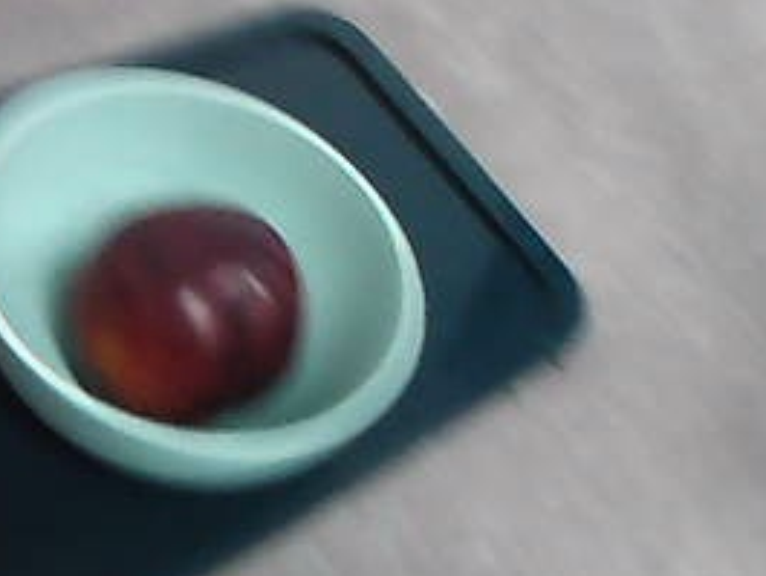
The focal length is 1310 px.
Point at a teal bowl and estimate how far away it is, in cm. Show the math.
Position in the image: (96, 146)
Edges: (6, 101), (345, 441)
Size in pixels = √((345 − 6)² + (441 − 101)²) = 480 px
Physical size ≈ 12.7 cm
Depth = focal length × physical size / size in pixels = 1310 × 12.7 / 480 = 34.7 cm
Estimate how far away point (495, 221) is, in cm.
48.1
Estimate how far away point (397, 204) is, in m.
0.470
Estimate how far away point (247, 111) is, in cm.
38.8
